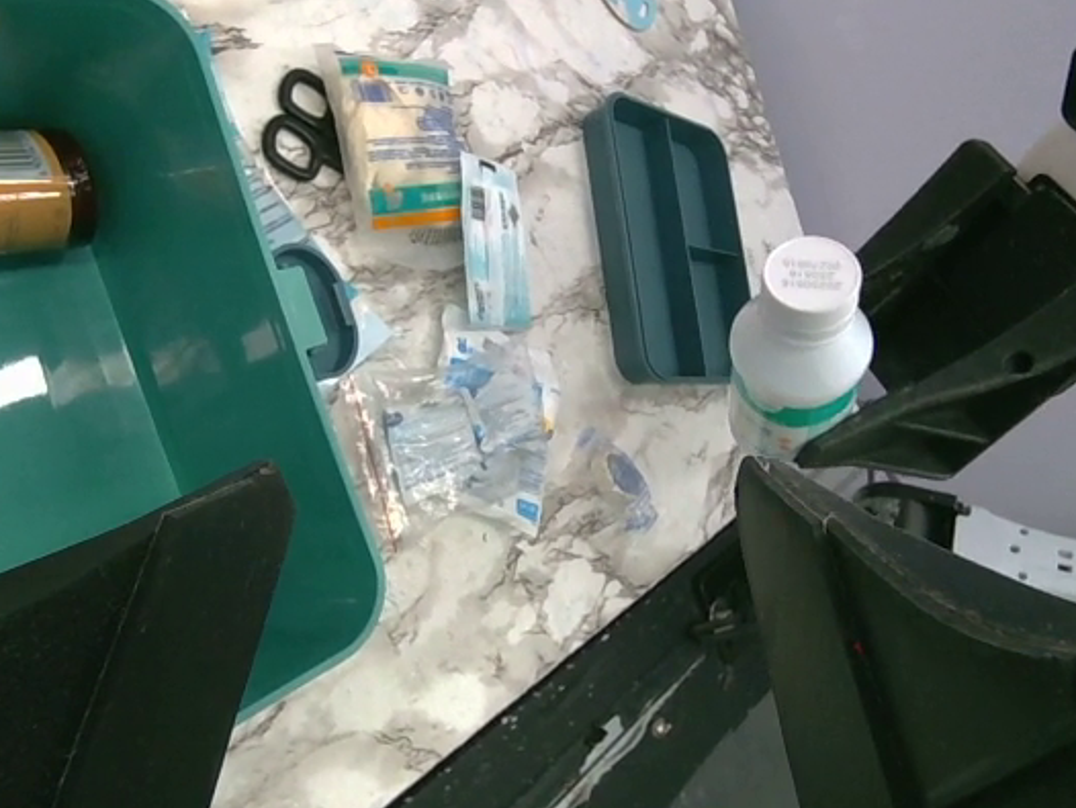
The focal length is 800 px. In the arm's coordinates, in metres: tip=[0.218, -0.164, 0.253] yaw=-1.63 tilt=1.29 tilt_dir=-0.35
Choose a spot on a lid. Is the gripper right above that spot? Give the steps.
Lid: pixel (813, 273)
Spot straight below the gripper: (102, 550)
Offset right in the image ≈ 0.112 m
Offset up in the image ≈ 0.072 m
Image right, in the arm's axes = (cos(yaw), sin(yaw)) = (cos(-1.63), sin(-1.63)) = (-0.059, -0.998)
Image up, in the arm's axes = (-sin(yaw), cos(yaw)) = (0.998, -0.059)
Move = offset right * image right + offset up * image up = 0.112 * (-0.059, -0.998) + 0.072 * (0.998, -0.059) = (0.065, -0.116) m
Goal = tip + move = (0.218, -0.164) + (0.065, -0.116) = (0.283, -0.280) m
Length of the move = sqrt(0.065^2 + (-0.116)^2) = 0.133 m
Lined up (within 0.02 m)? 0.133 >= 0.02, so no
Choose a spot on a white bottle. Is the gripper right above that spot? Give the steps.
White bottle: pixel (802, 338)
Spot straight below the gripper: (102, 550)
Offset right in the image ≈ 0.120 m
Offset up in the image ≈ 0.055 m
Image right, in the arm's axes = (cos(yaw), sin(yaw)) = (cos(-1.63), sin(-1.63)) = (-0.059, -0.998)
Image up, in the arm's axes = (-sin(yaw), cos(yaw)) = (0.998, -0.059)
Move = offset right * image right + offset up * image up = 0.120 * (-0.059, -0.998) + 0.055 * (0.998, -0.059) = (0.048, -0.123) m
Goal = tip + move = (0.218, -0.164) + (0.048, -0.123) = (0.266, -0.287) m
Length of the move = sqrt(0.048^2 + (-0.123)^2) = 0.132 m
Lined up (within 0.02 m)? 0.132 >= 0.02, so no
